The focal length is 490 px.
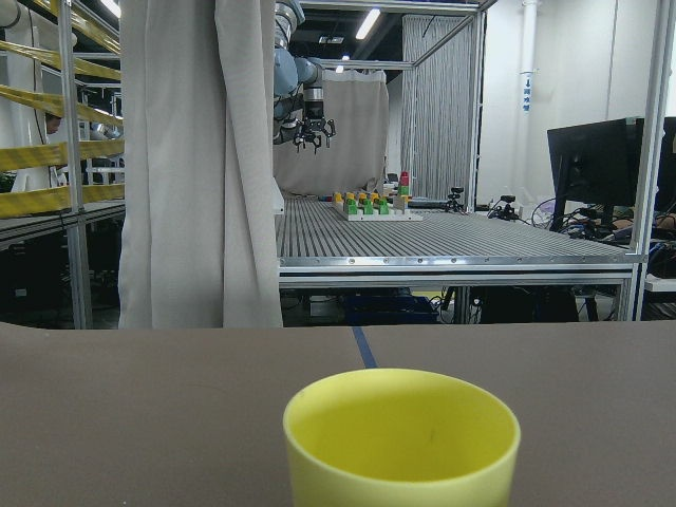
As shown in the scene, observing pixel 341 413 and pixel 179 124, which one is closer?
pixel 341 413

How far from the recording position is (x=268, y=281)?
101.9 cm

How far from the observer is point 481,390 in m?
0.183

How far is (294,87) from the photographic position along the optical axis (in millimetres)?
1372

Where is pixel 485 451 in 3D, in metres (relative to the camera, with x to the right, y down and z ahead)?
(0.053, 0.070, 0.176)

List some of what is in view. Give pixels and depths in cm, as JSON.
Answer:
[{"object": "yellow cup", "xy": [401, 444], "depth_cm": 20.1}]

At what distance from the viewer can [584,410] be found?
35.5 centimetres

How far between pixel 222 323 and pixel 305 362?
2.255 ft

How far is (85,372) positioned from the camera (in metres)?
0.411

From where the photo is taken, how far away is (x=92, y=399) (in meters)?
0.364

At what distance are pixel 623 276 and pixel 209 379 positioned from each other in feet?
3.574

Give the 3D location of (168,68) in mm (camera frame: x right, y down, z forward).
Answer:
(-329, -365, 951)

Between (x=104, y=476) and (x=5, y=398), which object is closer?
(x=104, y=476)

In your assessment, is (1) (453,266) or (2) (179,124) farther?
(1) (453,266)

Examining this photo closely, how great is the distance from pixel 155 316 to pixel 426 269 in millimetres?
591

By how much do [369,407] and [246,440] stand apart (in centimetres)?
14.7

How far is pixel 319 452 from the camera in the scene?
0.185m

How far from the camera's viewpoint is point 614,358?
452mm
